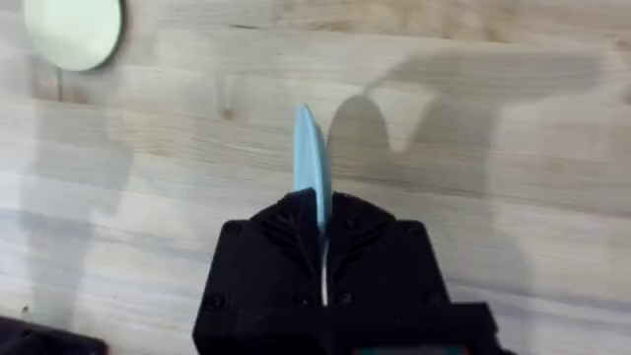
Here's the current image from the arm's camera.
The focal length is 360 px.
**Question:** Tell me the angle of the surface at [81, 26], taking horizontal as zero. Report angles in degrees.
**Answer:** 2

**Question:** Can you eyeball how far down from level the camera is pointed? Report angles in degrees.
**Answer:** 73

